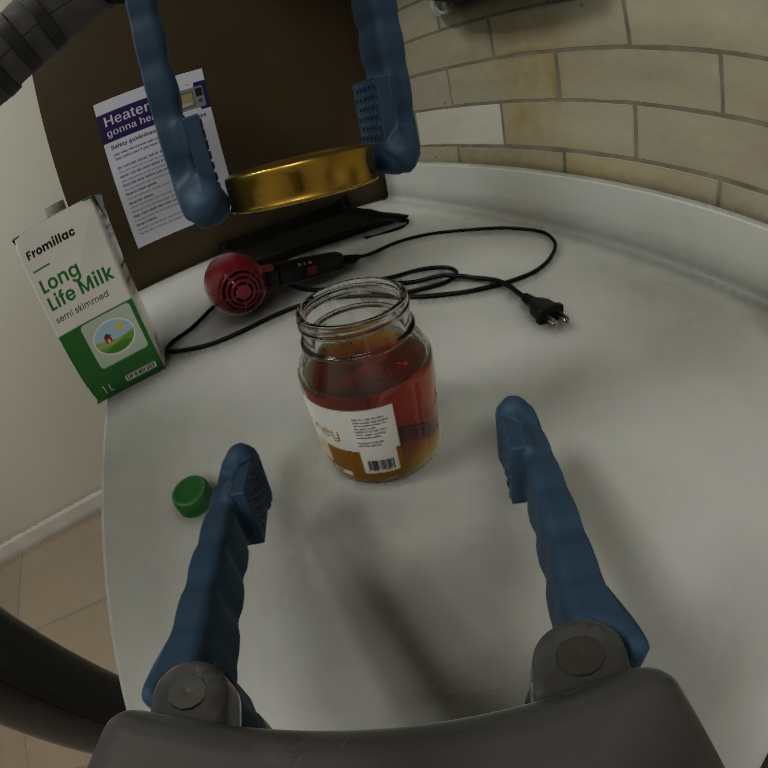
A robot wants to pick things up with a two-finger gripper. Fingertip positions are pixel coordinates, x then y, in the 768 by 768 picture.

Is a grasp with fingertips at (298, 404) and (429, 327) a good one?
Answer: Yes

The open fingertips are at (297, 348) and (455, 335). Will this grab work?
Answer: Yes

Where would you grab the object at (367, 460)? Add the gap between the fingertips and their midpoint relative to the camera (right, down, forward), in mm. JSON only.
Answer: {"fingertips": [[289, 406], [421, 320]], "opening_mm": 87, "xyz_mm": [-11, -12, 195]}

